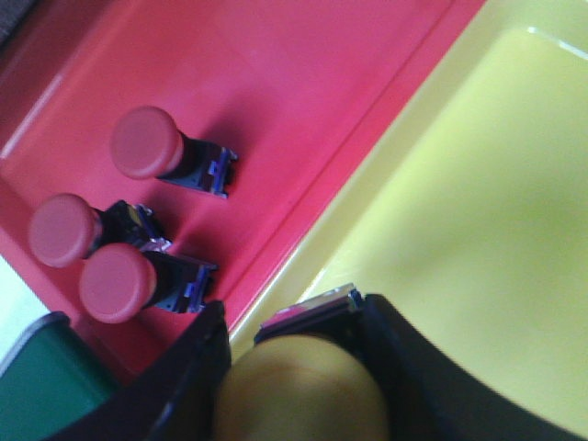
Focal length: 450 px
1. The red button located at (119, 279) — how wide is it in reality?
Maybe 3.4 cm.
